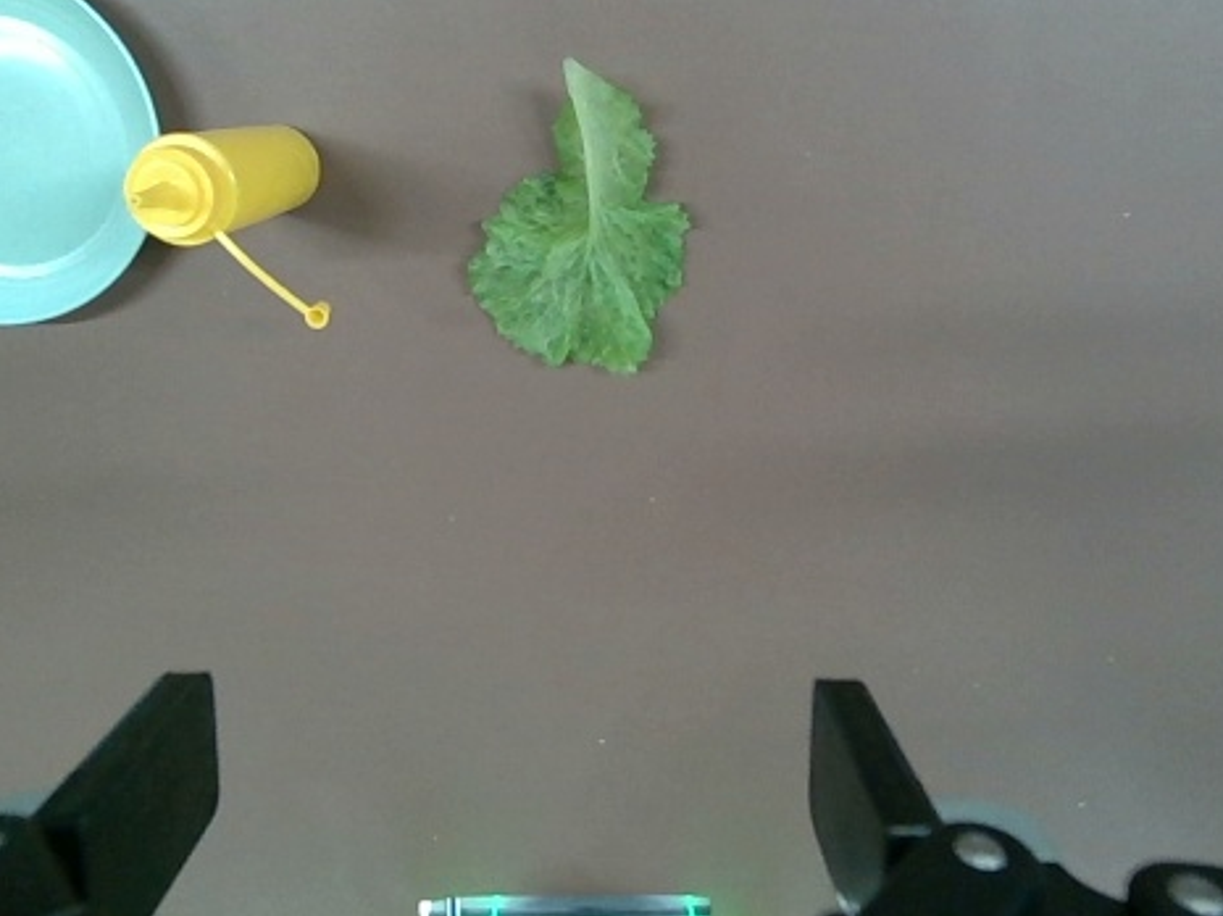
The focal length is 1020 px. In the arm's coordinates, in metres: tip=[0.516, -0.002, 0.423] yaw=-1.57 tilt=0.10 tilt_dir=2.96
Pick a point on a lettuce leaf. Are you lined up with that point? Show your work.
Lettuce leaf: pixel (585, 246)
Where the gripper would land: (576, 282)
Error right in the image ≈ 0.005 m
Error up in the image ≈ 0.021 m
Image right, in the arm's axes = (cos(yaw), sin(yaw)) = (cos(-1.57), sin(-1.57)) = (0.001, -1.000)
Image up, in the arm's axes = (-sin(yaw), cos(yaw)) = (1.000, 0.001)
Move = error right × image right + error up × image up = 0.005 × (0.001, -1.000) + 0.021 × (1.000, 0.001) = (0.021, -0.005) m
New position = tip + move = (0.516, -0.002) + (0.021, -0.005) = (0.537, -0.007) m
Length of the move = √(0.021² + (-0.005)²) = 0.022 m
Lined up (within 0.02 m)? 0.022 ≥ 0.02, so no
